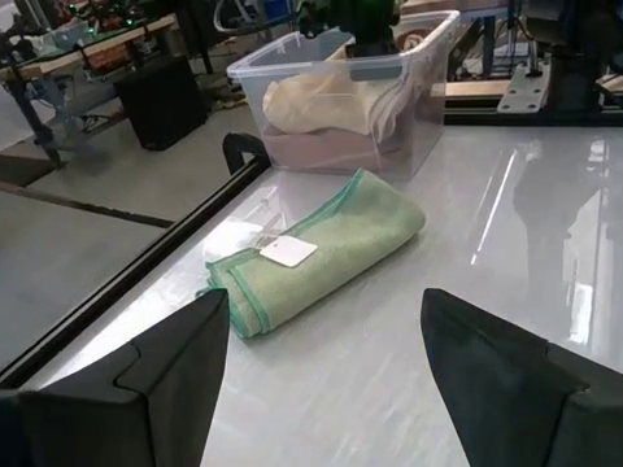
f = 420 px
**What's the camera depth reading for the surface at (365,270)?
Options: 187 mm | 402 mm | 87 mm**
402 mm

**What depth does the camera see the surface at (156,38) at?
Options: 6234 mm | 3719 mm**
3719 mm

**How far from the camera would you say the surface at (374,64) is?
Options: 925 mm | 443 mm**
443 mm

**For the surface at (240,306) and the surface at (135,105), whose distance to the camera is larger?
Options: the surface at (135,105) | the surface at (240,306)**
the surface at (135,105)

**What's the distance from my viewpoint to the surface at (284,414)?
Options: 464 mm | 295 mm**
295 mm

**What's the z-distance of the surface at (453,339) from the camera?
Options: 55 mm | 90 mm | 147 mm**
90 mm

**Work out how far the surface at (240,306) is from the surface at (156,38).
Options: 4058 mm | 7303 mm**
4058 mm

